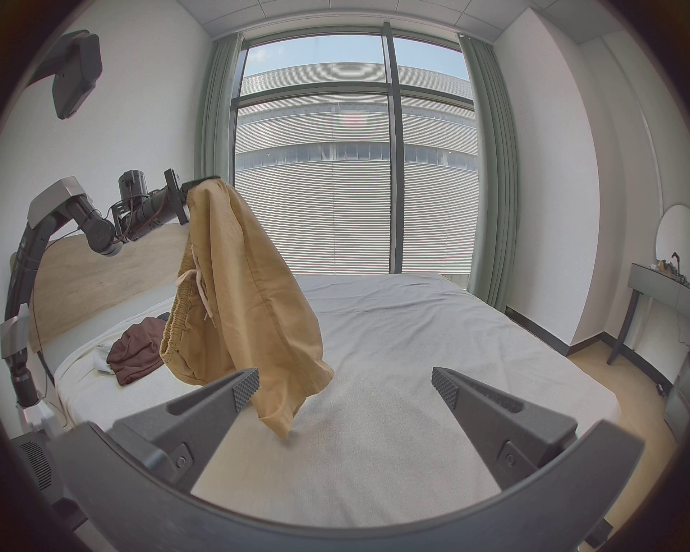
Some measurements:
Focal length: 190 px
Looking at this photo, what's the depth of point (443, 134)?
The depth is 1244 millimeters.
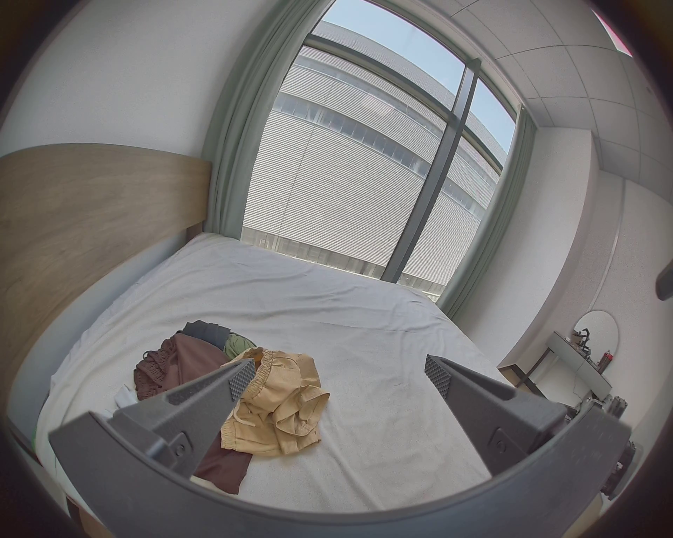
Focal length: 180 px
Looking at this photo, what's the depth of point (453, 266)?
The depth is 1796 millimeters.
